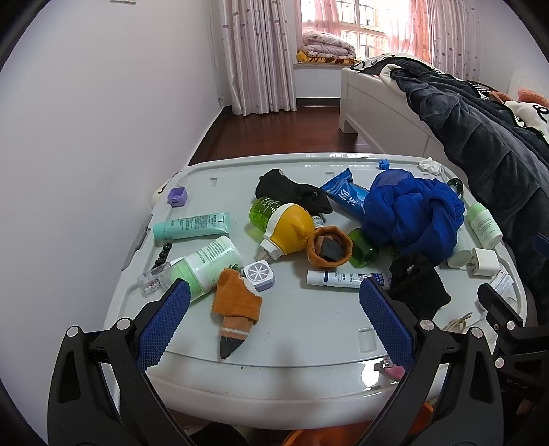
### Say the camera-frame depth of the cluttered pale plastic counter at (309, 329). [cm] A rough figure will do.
20

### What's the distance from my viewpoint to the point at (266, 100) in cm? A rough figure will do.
164

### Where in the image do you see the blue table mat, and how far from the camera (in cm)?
Not in the image

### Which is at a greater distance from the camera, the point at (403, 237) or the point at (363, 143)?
point at (363, 143)

